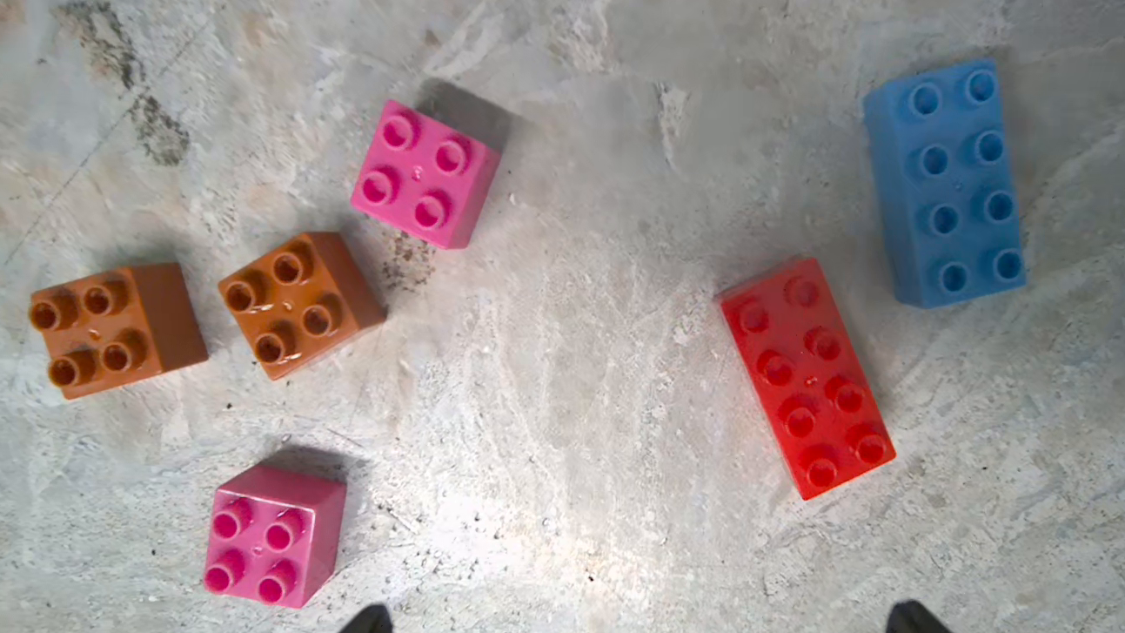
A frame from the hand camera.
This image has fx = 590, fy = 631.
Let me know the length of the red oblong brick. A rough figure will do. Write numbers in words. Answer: six centimetres
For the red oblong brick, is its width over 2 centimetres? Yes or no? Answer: yes
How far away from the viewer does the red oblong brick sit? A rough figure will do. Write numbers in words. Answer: eighteen centimetres
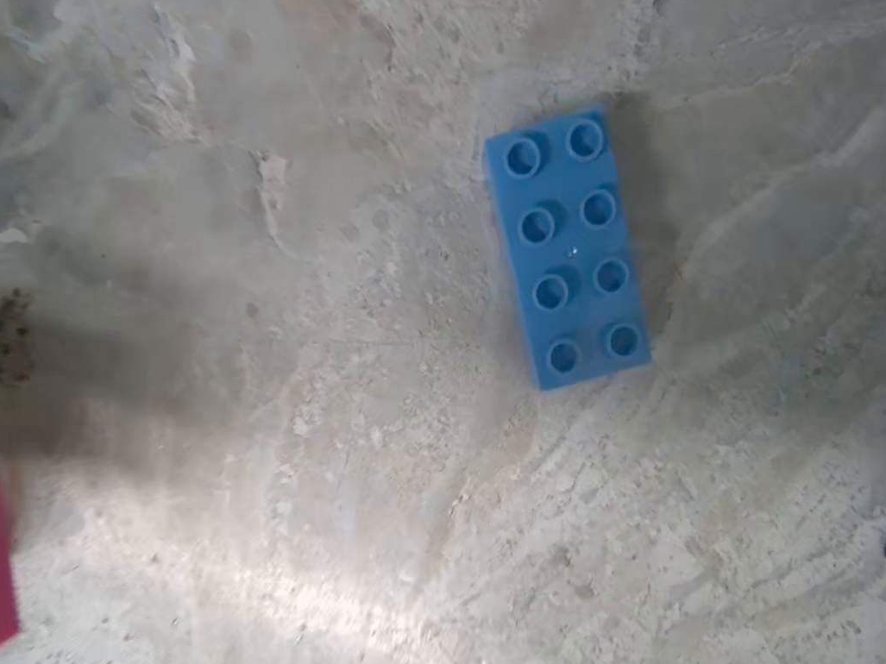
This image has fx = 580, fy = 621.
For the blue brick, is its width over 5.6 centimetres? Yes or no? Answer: no
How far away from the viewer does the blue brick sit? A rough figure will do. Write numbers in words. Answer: fifteen centimetres
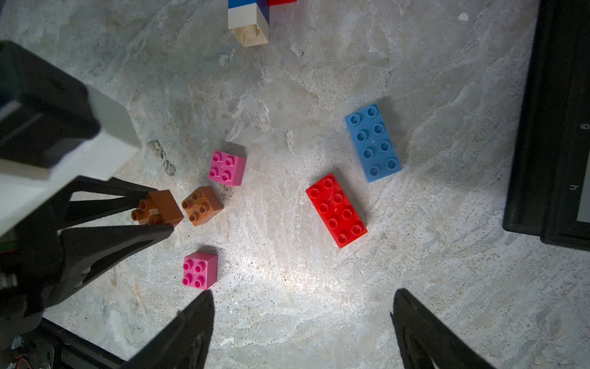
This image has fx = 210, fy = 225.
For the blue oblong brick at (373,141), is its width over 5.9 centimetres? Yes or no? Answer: no
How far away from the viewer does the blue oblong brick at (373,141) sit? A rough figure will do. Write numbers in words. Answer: nineteen centimetres
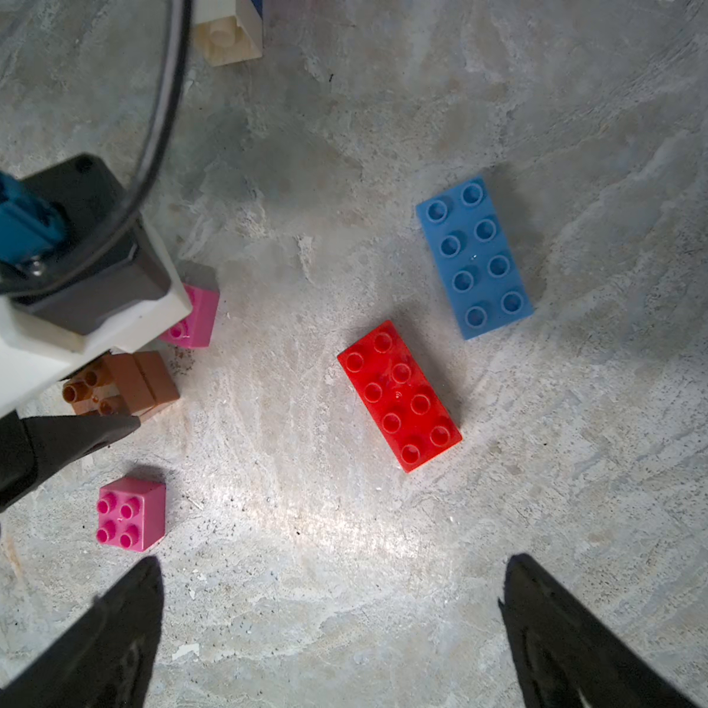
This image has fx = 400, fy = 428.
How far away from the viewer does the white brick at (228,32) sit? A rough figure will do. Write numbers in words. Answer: twenty centimetres
